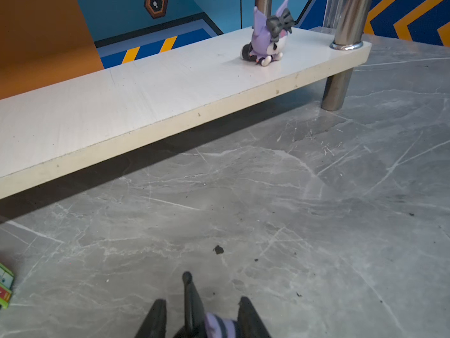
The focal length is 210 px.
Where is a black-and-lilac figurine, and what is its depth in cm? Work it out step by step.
Location: (271, 28)
Opposite edges: (253, 26), (286, 36)
Size in pixels = sqrt((286 - 253)^2 + (36 - 26)^2) = 34 px
Real size ≈ 3.5 cm
Depth = focal length * real size / size in pixels = 210 * 3.5 / 34 = 21.6 cm
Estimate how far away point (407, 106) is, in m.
0.255
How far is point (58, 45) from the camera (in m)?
0.389
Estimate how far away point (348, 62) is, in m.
0.226
